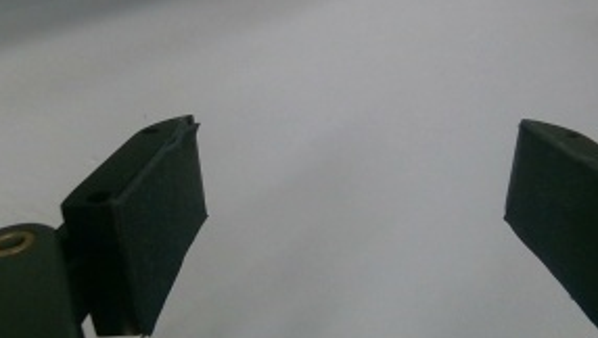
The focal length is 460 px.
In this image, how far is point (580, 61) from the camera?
9.97 inches

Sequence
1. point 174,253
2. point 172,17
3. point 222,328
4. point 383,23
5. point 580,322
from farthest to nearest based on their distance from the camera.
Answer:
1. point 383,23
2. point 172,17
3. point 580,322
4. point 222,328
5. point 174,253

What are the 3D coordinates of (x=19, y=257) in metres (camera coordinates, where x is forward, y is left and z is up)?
(0.070, 0.041, -0.013)

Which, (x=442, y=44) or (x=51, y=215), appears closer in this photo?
(x=51, y=215)

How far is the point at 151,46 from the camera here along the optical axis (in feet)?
0.647

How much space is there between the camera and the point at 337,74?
0.694 ft

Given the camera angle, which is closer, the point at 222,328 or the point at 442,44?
the point at 222,328

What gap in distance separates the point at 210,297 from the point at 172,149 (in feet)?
0.249

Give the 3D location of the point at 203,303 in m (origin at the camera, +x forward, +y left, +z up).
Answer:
(0.152, 0.031, -0.044)

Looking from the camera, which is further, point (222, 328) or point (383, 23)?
point (383, 23)

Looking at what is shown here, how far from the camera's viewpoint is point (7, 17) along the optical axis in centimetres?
19.0

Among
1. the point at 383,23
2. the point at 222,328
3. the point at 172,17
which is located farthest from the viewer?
the point at 383,23

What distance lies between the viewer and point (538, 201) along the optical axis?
0.309 feet

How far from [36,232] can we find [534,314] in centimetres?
17.2

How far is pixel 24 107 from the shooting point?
17.3 cm

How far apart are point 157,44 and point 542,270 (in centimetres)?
18.9

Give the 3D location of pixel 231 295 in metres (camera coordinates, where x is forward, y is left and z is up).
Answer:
(0.155, 0.023, -0.042)

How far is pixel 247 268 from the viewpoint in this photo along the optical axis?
0.527ft

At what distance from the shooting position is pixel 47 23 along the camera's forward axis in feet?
0.631

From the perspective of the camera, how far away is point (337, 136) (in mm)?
195

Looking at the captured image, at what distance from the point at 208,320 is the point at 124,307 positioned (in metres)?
0.076

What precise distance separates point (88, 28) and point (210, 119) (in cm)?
6.7
